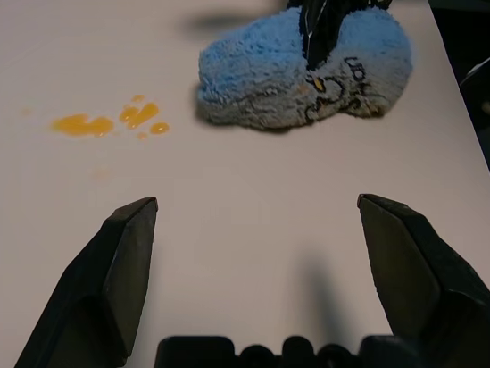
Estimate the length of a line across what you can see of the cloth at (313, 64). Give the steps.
True size ≈ 14.1 cm
Edge pixels: (200, 78), (410, 53)
Size in the image = √((410 − 200)² + (78 − 53)²) = 211 px
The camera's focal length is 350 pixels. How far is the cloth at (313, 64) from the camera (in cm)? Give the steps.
Depth = focal length × true size ÷ size in the image = 350 × 14.1 ÷ 211 = 23.4 cm
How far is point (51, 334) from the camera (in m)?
0.064
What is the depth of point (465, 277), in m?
0.078
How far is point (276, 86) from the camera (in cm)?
21.8
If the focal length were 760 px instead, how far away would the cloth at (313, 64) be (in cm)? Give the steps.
Depth = focal length × true size ÷ size in the image = 760 × 14.1 ÷ 211 = 50.8 cm
